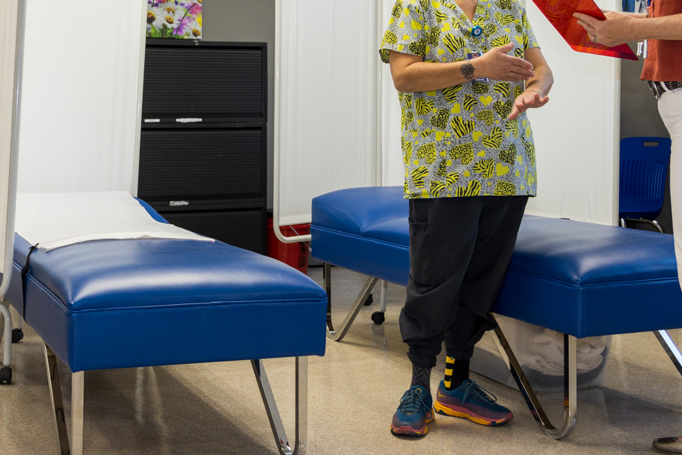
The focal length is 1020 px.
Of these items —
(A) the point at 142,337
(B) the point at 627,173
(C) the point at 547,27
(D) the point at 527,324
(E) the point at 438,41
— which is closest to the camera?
(A) the point at 142,337

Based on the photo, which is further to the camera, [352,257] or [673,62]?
[352,257]

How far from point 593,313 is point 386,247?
0.90 m

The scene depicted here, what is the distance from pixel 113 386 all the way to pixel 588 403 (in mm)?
1474

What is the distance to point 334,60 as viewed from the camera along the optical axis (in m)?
4.08

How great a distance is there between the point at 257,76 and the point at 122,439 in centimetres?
259

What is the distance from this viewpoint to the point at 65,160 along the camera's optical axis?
3666 millimetres

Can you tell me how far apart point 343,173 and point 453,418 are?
1.42 metres

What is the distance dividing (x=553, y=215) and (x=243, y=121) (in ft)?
5.42

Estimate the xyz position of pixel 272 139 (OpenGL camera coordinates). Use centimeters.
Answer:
(-37, 48, -552)

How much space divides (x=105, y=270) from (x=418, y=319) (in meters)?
0.86

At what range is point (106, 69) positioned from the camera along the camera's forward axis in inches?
146

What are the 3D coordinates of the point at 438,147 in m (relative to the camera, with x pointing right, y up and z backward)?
(0.25, 0.21, -2.67)

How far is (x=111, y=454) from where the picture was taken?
2647 mm

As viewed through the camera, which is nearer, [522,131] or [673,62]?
[673,62]

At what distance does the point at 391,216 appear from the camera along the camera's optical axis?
354 centimetres

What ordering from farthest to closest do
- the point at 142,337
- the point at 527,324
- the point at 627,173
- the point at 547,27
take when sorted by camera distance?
the point at 627,173 → the point at 547,27 → the point at 527,324 → the point at 142,337

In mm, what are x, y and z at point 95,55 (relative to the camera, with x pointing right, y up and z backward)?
(-910, 635, -3672)

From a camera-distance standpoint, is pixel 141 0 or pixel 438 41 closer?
pixel 438 41

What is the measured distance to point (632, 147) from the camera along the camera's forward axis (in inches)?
199

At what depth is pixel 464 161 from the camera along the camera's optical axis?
2.68m

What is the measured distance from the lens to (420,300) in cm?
275

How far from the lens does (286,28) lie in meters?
3.91
